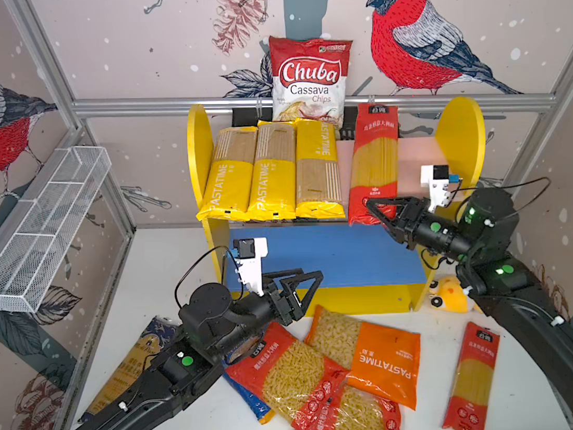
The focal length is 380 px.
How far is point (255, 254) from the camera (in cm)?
58.9
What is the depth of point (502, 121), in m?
0.997
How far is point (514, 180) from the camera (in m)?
1.124
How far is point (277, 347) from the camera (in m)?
0.871
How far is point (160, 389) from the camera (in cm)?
49.9
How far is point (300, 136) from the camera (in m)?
0.819
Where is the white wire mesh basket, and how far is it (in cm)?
(65, 198), 87.0 cm
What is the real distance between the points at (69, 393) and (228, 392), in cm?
40.7
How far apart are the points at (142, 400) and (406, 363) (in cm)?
63.7
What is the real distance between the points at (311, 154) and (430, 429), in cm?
64.0
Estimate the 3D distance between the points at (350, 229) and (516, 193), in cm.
76.8
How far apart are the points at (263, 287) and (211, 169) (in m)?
0.293
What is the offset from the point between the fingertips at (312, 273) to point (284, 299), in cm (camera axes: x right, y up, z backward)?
-4.6, -3.5, 7.4
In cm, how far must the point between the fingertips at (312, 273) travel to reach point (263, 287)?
10.1
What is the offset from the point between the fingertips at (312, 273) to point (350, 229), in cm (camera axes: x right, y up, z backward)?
6.7, 7.6, -1.3
